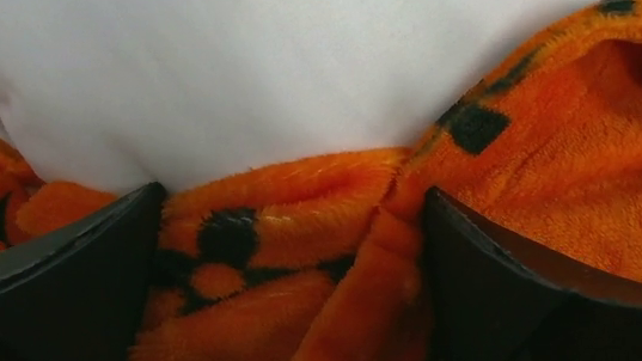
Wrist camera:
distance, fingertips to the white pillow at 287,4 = 5.8cm.
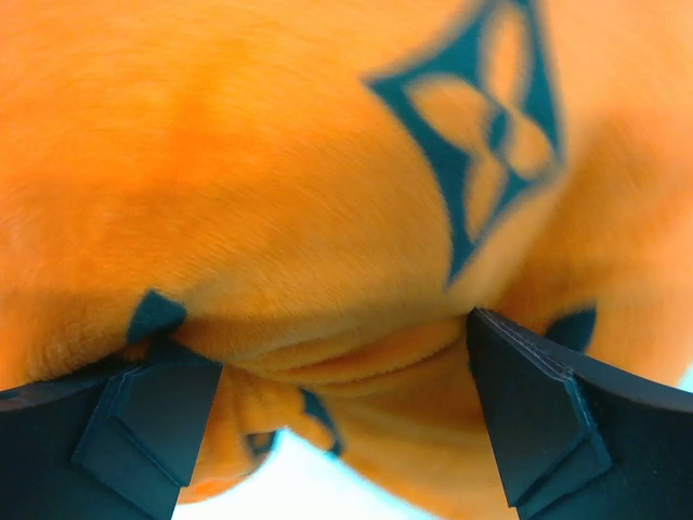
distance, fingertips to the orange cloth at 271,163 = 6.5cm.
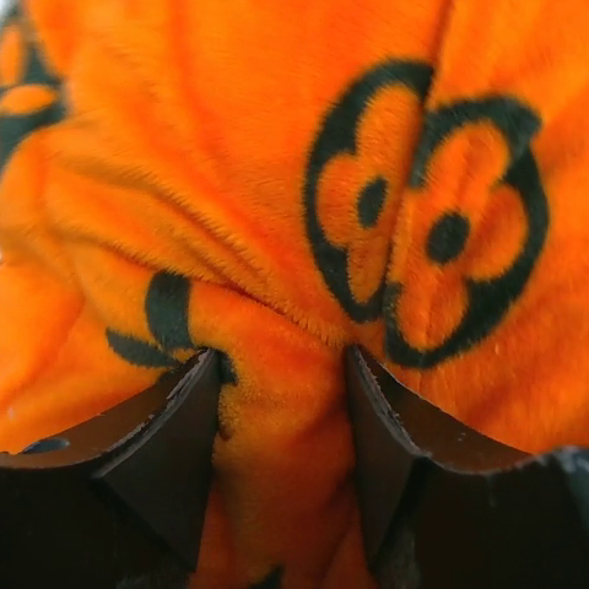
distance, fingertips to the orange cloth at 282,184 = 5.2cm.
